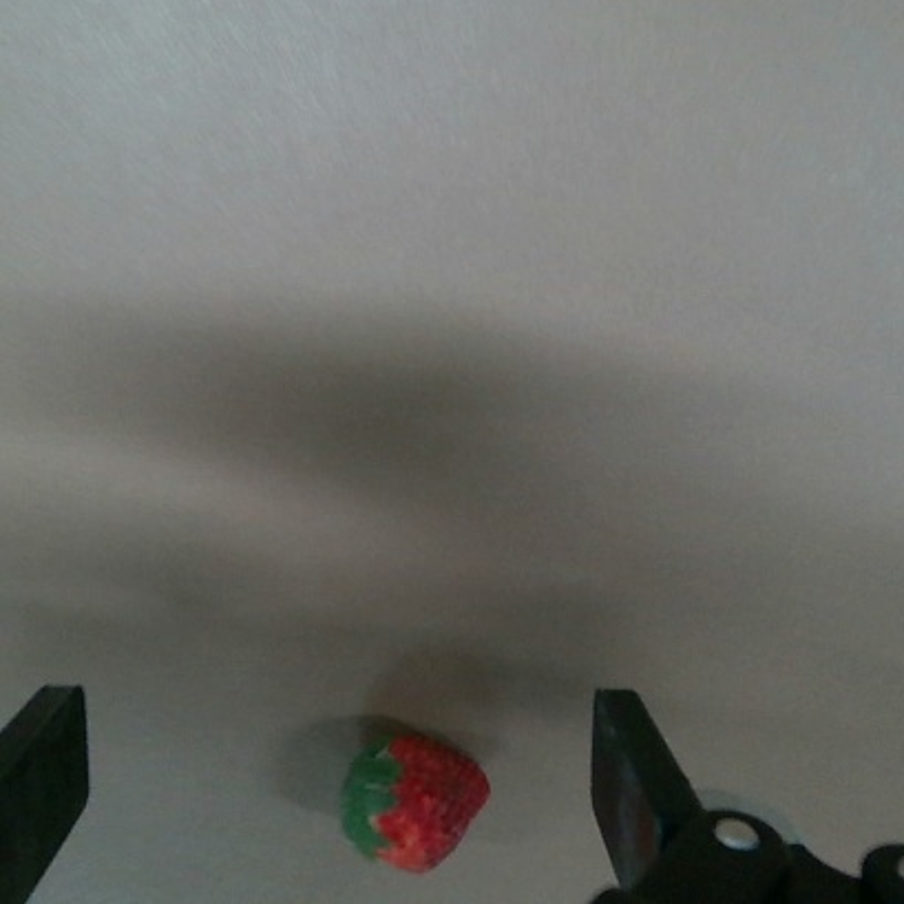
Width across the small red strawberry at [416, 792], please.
Around 3 cm
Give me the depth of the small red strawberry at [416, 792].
Around 21 cm
